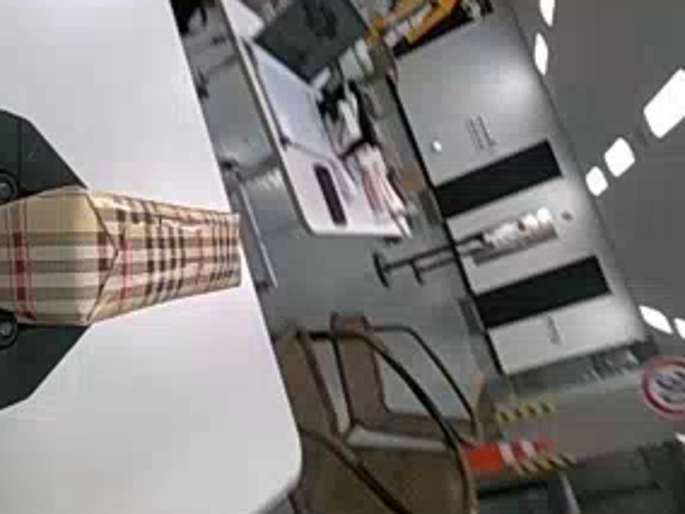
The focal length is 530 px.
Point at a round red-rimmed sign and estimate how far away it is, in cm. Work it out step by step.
Position in the image: (678, 389)
Opposite edges: (677, 358), (677, 418)
Size in pixels = 418 − 358 = 60 px
Physical size ≈ 44.7 cm
Depth = focal length × physical size / size in pixels = 530 × 44.7 / 60 = 394.9 cm
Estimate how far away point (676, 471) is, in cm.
751.4
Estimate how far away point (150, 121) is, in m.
0.483
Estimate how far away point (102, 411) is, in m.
0.313
